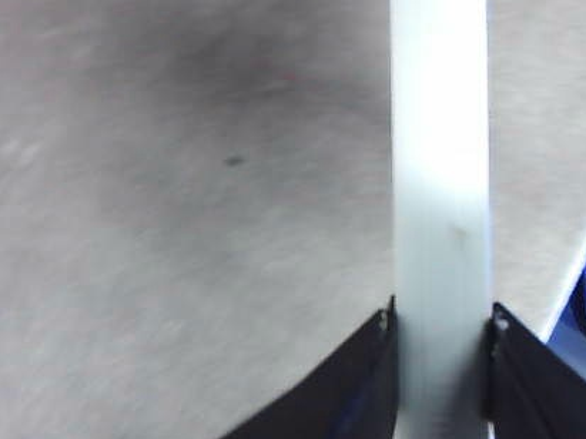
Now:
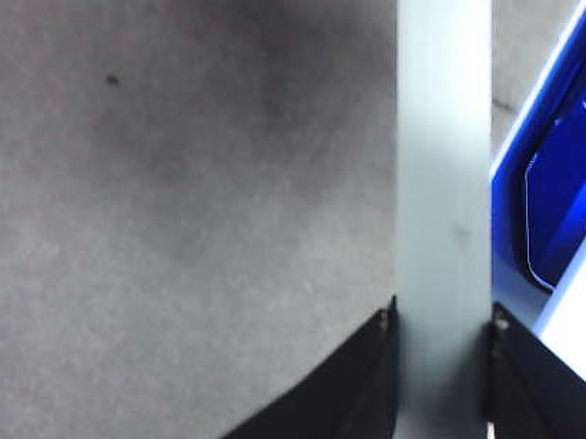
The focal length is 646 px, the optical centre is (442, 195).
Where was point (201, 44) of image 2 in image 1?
[315, 120]
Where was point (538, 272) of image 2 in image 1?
out of view
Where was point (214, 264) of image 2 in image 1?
[328, 327]
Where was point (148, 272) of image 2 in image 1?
[266, 338]
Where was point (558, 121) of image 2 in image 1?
out of view
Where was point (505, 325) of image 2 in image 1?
on the gripper
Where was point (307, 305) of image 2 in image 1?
hidden
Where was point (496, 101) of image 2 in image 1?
out of view
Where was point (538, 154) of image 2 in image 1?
out of view
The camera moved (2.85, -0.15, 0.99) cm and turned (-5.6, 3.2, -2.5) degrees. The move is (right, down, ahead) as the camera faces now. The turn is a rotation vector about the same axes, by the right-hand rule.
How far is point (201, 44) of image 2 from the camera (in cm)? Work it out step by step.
In image 1: (315, 120)
Lens distortion: small
With the camera's turn undone = (315, 120) rotated by (5.6, -3.2, 2.5) degrees = (279, 47)
Disparity in x = 279 − 201 = 78 px
Pixels from centre = 279 − 442 = -163 px
Depth = (focal length × move right − pixels from centre × move ahead) / disparity = (646 × 2.85 − (-163) × 0.99) / 78 = (1841.1 − (-161.37)) / 78 = 2002.47 / 78 = 25.7 cm
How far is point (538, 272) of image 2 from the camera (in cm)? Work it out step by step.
In image 1: out of view, so can't triangulate
Depth by eye ≈ 92.9 cm
